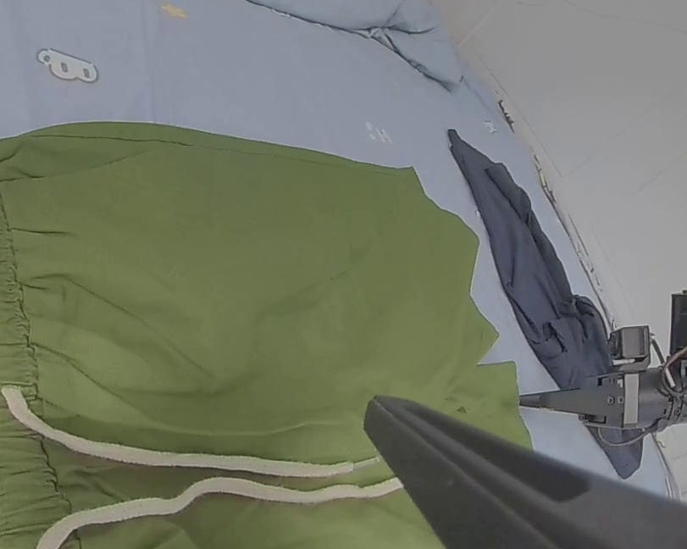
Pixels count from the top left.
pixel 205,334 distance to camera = 23 cm
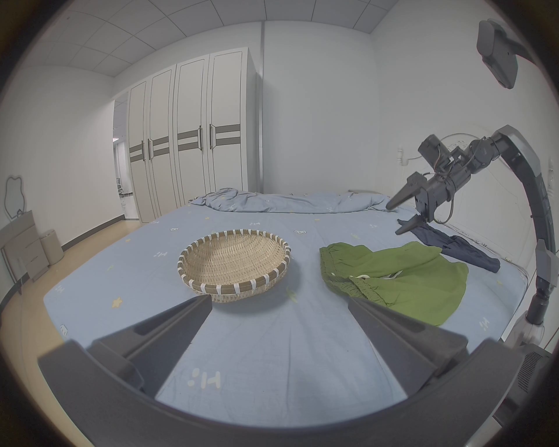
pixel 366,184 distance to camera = 184 cm
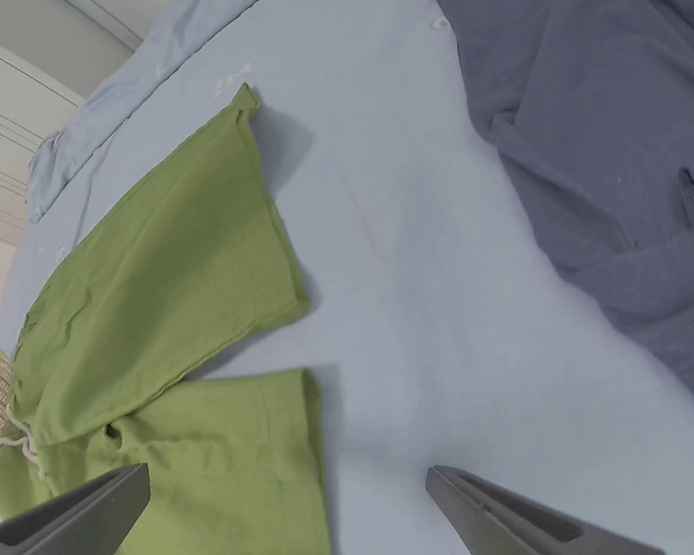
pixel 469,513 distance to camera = 7 cm
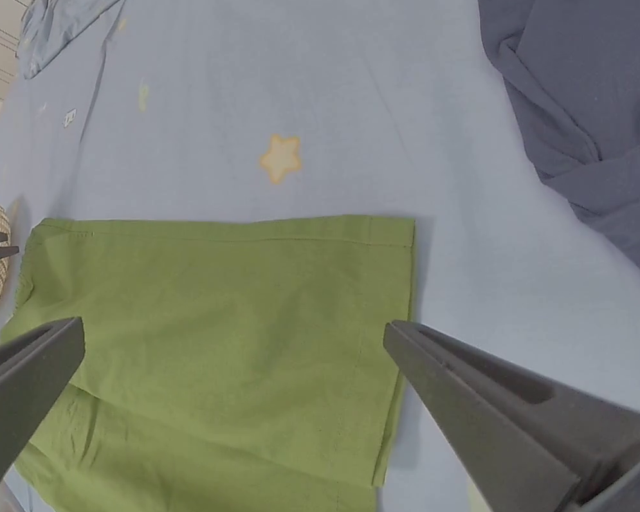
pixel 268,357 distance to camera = 20 cm
